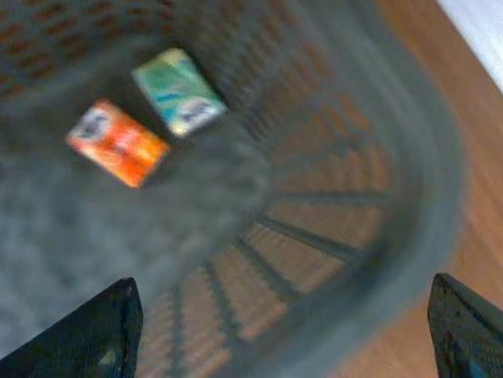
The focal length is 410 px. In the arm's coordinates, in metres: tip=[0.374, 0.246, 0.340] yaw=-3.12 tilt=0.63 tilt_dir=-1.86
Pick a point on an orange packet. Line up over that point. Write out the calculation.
Orange packet: pixel (111, 139)
Spot straight below the gripper: (215, 233)
Gap right in the image ≈ -0.098 m
Gap up in the image ≈ 0.085 m
Image right, in the arm's axes = (cos(yaw), sin(yaw)) = (cos(-3.12), sin(-3.12)) = (-1.000, -0.022)
Image up, in the arm's axes = (-sin(yaw), cos(yaw)) = (0.022, -1.000)
Move = gap right × image right + gap up × image up = -0.098 × (-1.000, -0.022) + 0.085 × (0.022, -1.000) = (0.100, -0.083) m
Target = tip + move = (0.374, 0.246) + (0.100, -0.083) = (0.474, 0.163) m
Length of the move = √(0.100² + (-0.083)²) = 0.130 m
Lined up before the move (within 0.02 m)? 0.130 ≥ 0.02, so no
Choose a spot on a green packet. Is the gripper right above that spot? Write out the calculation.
Green packet: pixel (183, 98)
Spot straight below the gripper: (215, 233)
Gap right in the image ≈ -0.036 m
Gap up in the image ≈ 0.129 m
Image right, in the arm's axes = (cos(yaw), sin(yaw)) = (cos(-3.12), sin(-3.12)) = (-1.000, -0.022)
Image up, in the arm's axes = (-sin(yaw), cos(yaw)) = (0.022, -1.000)
Move = gap right × image right + gap up × image up = -0.036 × (-1.000, -0.022) + 0.129 × (0.022, -1.000) = (0.039, -0.128) m
Target = tip + move = (0.374, 0.246) + (0.039, -0.128) = (0.413, 0.118) m
Length of the move = √(0.039² + (-0.128)²) = 0.134 m
Lined up (within 0.02 m)? 0.134 ≥ 0.02, so no
